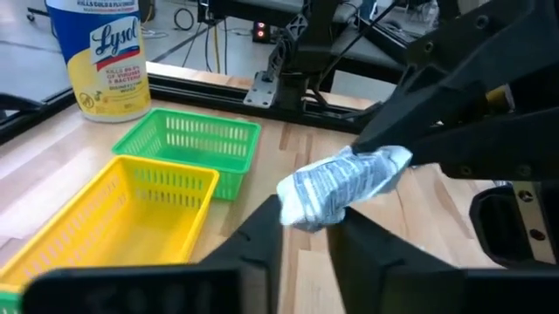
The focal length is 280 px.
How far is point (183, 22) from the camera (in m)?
4.025
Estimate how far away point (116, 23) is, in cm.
37.7
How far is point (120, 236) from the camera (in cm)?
28.4
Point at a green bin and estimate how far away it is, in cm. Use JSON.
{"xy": [175, 136], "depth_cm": 40.9}
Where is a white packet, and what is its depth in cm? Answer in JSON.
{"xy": [344, 179], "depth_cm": 8.8}
